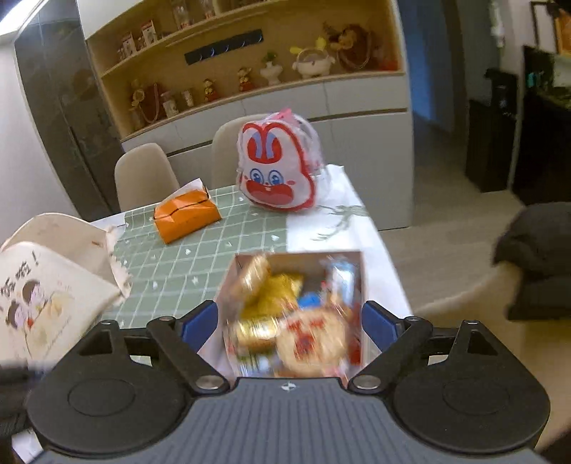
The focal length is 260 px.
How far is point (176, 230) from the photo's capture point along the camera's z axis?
0.595 meters

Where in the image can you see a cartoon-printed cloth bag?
(43, 296)

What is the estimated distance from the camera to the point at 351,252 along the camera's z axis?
1.202 feet

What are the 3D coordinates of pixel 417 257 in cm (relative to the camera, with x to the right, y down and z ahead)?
(76.0, 9.5, 144.7)

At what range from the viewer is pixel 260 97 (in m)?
1.214

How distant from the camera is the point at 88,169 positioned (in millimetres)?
1532

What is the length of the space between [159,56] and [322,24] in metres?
1.034

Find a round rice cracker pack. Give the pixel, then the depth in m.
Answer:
(314, 343), 0.268 m

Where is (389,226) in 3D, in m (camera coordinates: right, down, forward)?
(0.652, -0.092, 1.640)

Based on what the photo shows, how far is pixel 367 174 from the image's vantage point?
4.676ft

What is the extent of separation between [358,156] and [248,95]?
0.665 metres

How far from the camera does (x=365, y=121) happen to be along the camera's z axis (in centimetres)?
123.4

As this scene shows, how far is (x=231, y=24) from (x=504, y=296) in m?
1.766

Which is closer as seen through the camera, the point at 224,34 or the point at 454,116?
the point at 224,34

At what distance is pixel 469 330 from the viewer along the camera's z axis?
72mm

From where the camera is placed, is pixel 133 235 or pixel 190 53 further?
pixel 190 53

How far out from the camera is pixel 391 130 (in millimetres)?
1244

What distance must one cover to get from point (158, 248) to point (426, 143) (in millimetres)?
2939

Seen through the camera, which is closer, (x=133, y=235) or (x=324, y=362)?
(x=324, y=362)
